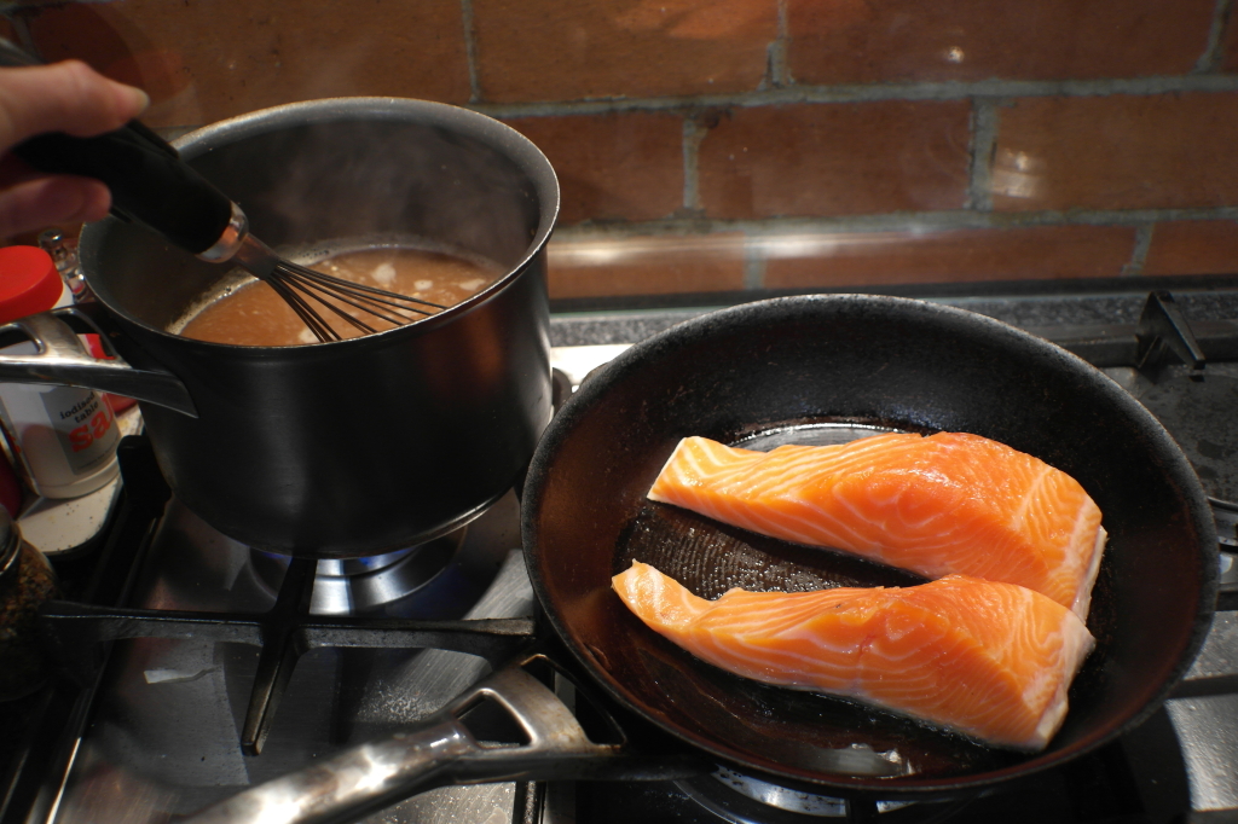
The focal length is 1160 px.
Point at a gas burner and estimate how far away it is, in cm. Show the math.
Pixel: (802, 805)
Edge pixels: (675, 782), (970, 802)
Size in pixels = sqrt((970 - 675)**2 + (802 - 782)**2) = 296 px
Physical size ~ 10.9 cm
Distance = focal length * physical size / size in pixels = 1160 * 10.9 / 296 = 42.7 cm
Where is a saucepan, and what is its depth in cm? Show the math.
Pixel: (706, 556)
Edge pixels: (208, 816), (1174, 445)
Size in pixels = sqrt((1174 - 208)**2 + (816 - 445)**2) = 1035 px
Physical size ~ 43.4 cm
Distance = focal length * physical size / size in pixels = 1160 * 43.4 / 1035 = 48.6 cm
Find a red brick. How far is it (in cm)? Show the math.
Pixel: (950, 256)
Edge pixels: (765, 263), (1132, 247)
Size in pixels = sqrt((1132 - 765)**2 + (263 - 247)**2) = 367 px
Physical size ~ 21.7 cm
Distance = focal length * physical size / size in pixels = 1160 * 21.7 / 367 = 68.6 cm
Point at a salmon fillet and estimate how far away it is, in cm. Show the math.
Pixel: (890, 648)
Edge pixels: (619, 596), (1072, 673)
Size in pixels = sqrt((1072 - 619)**2 + (673 - 596)**2) = 459 px
Physical size ~ 17.7 cm
Distance = focal length * physical size / size in pixels = 1160 * 17.7 / 459 = 44.7 cm
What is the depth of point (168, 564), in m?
0.520
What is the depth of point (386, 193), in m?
0.557
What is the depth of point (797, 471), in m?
0.523
